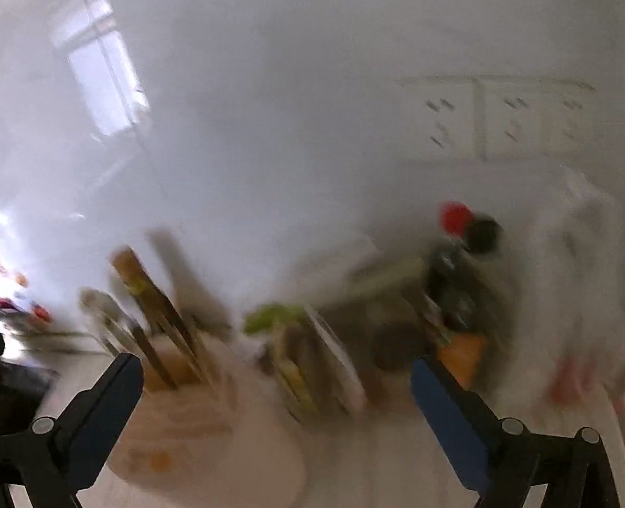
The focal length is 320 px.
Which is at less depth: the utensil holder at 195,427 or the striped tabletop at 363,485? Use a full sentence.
Looking at the utensil holder at 195,427 and the striped tabletop at 363,485, what sits nearer the lens is the utensil holder.
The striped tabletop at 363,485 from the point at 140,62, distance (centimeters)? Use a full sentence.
Measured point to point, the striped tabletop at 363,485 and the point at 140,62 are 50.3 centimeters apart.
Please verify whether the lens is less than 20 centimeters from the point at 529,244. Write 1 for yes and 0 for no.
0
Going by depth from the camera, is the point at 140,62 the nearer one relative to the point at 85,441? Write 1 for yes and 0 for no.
0
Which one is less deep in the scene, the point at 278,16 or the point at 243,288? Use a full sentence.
Comparing how far the point at 278,16 and the point at 243,288 are from the camera, the nearer is the point at 278,16.
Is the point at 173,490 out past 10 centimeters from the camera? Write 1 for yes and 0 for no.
1
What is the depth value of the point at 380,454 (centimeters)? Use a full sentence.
The distance from the camera to the point at 380,454 is 32.5 centimeters.
